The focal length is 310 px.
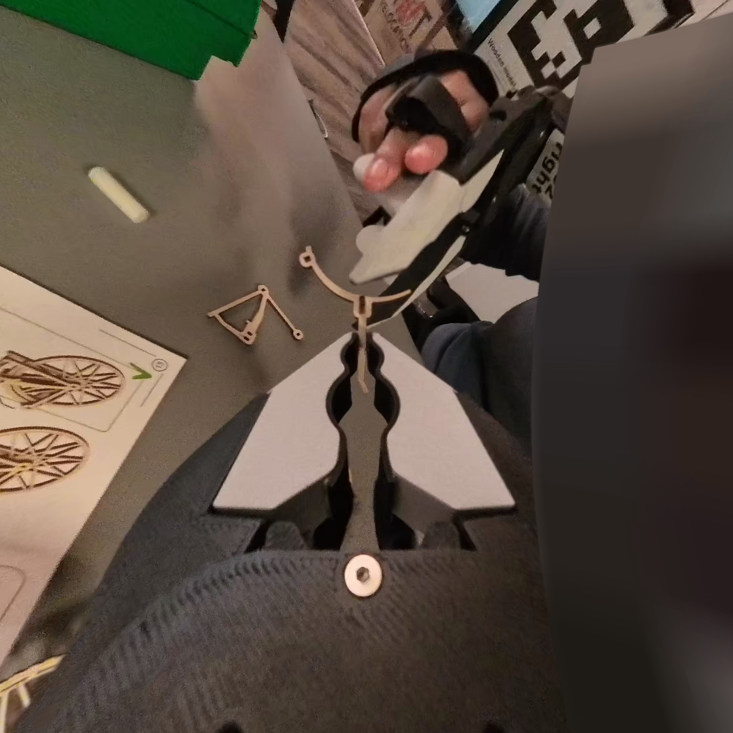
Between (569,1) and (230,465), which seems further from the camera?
(569,1)

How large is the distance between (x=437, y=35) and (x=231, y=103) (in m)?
4.939

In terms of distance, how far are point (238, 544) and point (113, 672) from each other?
0.021m

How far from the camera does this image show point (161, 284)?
0.166 m

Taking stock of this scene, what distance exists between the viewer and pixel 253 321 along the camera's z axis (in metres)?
0.196

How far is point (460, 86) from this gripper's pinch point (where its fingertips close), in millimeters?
174

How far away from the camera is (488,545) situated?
0.191 feet

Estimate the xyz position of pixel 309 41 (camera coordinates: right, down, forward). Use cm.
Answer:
(-45.2, -259.0, 245.1)

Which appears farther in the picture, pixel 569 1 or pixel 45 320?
pixel 569 1

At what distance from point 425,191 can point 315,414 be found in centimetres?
11.6

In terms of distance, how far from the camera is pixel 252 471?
71 millimetres

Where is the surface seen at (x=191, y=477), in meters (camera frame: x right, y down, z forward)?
(-0.040, 0.025, 0.070)

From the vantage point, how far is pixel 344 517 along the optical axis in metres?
0.189

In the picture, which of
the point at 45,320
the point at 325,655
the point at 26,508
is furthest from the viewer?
the point at 45,320

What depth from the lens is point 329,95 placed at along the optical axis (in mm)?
2301

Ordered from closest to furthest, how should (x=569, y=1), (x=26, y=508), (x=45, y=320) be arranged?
(x=26, y=508), (x=45, y=320), (x=569, y=1)

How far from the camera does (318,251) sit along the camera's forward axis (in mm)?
277

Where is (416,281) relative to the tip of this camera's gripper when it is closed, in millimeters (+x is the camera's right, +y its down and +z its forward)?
(31, -39, 42)

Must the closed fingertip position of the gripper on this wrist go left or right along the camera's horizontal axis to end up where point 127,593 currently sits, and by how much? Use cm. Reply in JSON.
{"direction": "left", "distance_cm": 4.0}

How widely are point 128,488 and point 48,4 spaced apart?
0.860 ft

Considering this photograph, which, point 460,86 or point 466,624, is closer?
point 466,624

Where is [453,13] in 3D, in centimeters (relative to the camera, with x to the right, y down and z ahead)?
(96.4, -391.3, 341.4)

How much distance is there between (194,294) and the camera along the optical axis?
6.96 inches

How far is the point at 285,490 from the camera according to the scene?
6.7 cm

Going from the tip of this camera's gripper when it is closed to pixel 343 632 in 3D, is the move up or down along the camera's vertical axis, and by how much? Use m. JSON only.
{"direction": "down", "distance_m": 0.053}

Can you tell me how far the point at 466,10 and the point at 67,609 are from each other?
5205 millimetres

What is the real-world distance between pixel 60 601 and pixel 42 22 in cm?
29.4
